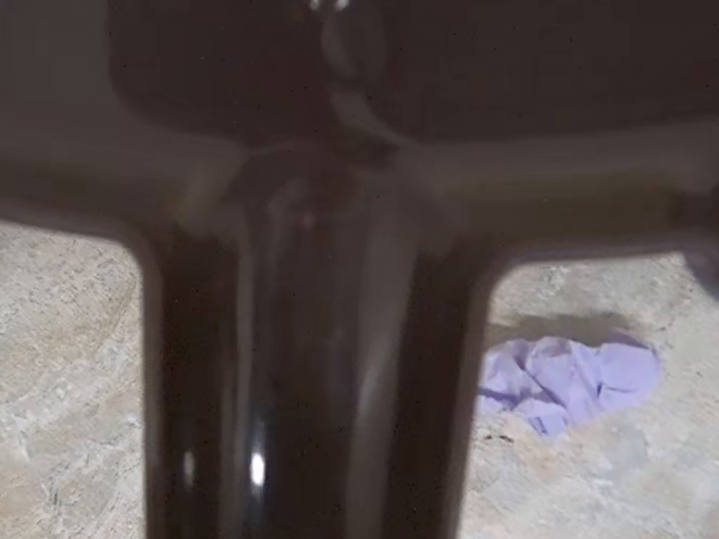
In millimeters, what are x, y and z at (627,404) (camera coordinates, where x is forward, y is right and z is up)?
(242, 83, -43)

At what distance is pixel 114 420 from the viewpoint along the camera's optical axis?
24.5cm

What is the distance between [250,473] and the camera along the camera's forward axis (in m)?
0.067

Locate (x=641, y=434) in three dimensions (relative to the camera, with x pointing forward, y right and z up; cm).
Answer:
(25.6, 9.3, -5.5)

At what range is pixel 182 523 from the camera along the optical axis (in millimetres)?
66

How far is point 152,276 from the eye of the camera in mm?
65

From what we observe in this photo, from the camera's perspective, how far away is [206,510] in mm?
67

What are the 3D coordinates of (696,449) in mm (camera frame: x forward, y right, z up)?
(257, 111, -59)

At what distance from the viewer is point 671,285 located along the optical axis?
0.855 feet

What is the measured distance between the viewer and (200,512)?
6.7cm

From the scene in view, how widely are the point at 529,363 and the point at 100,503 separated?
154 mm

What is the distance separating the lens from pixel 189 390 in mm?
65

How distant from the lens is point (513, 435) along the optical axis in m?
0.253
